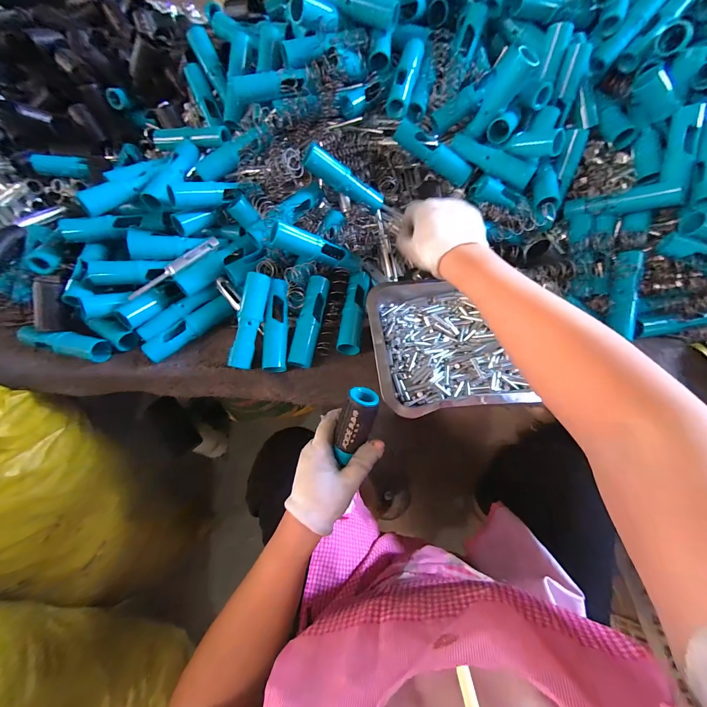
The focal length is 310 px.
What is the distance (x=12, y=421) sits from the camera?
16.06 inches

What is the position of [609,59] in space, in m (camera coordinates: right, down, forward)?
(0.356, -0.410, 0.427)

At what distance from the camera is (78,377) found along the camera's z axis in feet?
1.373

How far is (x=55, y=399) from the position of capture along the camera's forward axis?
448 millimetres

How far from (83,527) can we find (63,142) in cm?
68.2

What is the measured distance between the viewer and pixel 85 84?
1.721 feet

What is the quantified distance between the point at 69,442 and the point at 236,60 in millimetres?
635

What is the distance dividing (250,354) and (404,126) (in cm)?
36.7

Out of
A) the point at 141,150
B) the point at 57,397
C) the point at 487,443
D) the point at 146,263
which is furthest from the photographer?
the point at 487,443

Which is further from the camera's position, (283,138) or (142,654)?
(142,654)

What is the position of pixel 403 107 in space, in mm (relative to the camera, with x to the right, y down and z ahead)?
(67, -331, 412)

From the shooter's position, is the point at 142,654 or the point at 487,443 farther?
the point at 487,443

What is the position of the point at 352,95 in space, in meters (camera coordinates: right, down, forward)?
(-0.002, -0.360, 0.429)

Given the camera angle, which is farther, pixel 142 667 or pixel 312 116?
pixel 142 667

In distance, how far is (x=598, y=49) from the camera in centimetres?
43.8

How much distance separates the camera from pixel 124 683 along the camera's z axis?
0.544 m

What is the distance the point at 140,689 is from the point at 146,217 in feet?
2.727

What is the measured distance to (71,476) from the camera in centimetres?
48.7

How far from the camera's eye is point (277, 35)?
0.449m

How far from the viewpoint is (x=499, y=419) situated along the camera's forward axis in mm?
1008

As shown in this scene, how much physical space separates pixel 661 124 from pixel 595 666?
24.37 inches

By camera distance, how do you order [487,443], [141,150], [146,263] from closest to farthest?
[146,263] → [141,150] → [487,443]

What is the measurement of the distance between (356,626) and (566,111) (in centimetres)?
67.4
